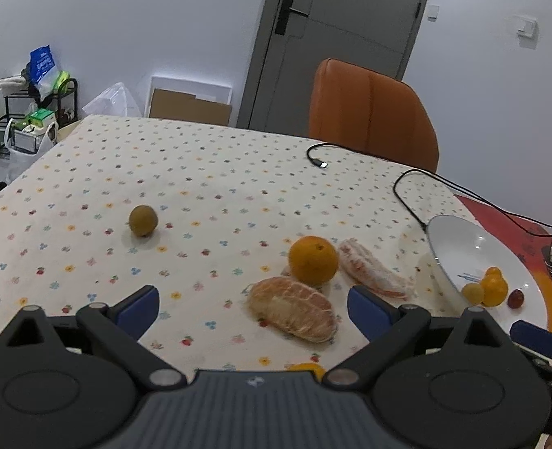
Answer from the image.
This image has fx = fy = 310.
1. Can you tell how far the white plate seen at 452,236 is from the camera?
The camera is 352 mm from the white plate seen at 452,236.
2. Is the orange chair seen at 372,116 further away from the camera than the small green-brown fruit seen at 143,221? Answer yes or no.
Yes.
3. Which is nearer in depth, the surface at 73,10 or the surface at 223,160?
The surface at 223,160, by the look of it.
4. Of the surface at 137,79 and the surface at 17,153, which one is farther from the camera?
Farther: the surface at 137,79
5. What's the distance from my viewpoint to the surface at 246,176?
Its depth is about 372 mm.
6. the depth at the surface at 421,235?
373 mm from the camera.
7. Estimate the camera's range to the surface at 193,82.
1460 mm from the camera.
